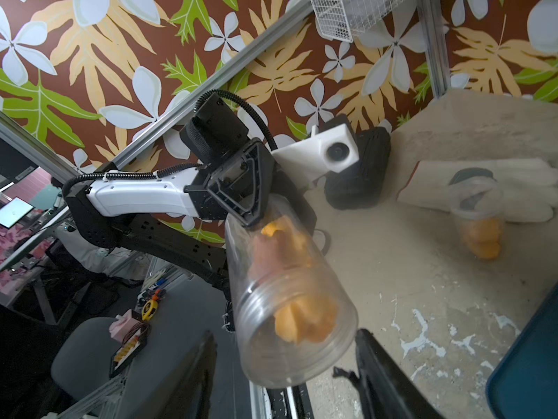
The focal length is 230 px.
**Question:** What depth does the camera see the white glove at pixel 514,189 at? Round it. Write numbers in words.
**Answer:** Forty-one centimetres.

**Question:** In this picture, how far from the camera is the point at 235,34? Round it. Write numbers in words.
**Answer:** Fifty-seven centimetres.

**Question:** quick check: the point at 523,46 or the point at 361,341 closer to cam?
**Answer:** The point at 361,341.

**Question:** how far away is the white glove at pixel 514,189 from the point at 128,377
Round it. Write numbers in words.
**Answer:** One hundred two centimetres.

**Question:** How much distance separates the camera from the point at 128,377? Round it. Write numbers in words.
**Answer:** Sixty-nine centimetres.

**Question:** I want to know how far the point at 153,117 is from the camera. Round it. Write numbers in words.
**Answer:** Sixty-two centimetres.

